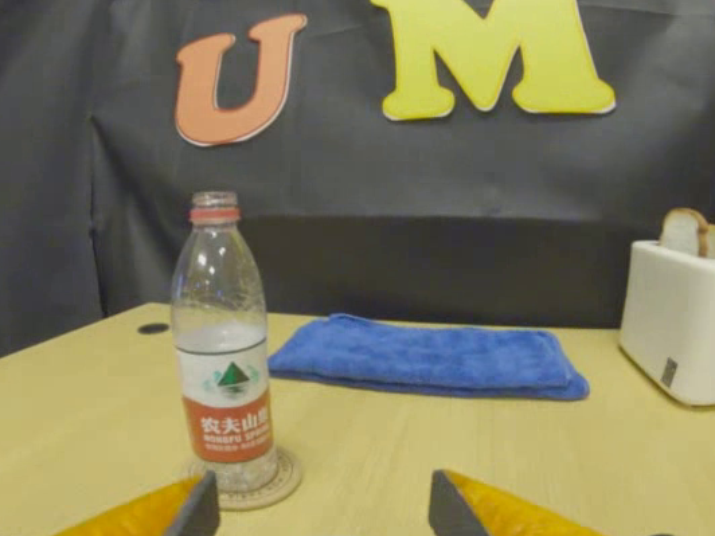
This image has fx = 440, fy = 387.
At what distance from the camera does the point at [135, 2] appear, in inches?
36.4in

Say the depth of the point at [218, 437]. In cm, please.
25.7cm

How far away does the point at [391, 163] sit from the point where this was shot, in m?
0.737m

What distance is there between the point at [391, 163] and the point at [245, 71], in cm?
39.9cm

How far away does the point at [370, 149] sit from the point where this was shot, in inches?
29.5in

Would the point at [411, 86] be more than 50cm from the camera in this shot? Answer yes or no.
Yes

